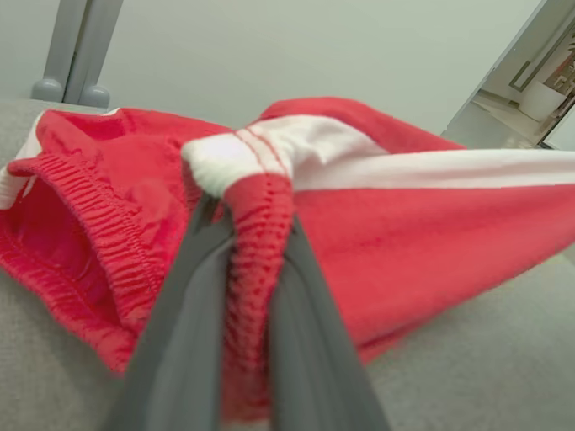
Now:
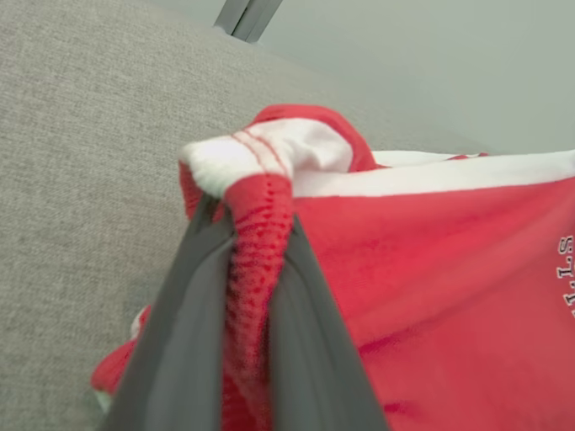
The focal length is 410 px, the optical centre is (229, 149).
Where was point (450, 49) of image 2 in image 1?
[282, 54]
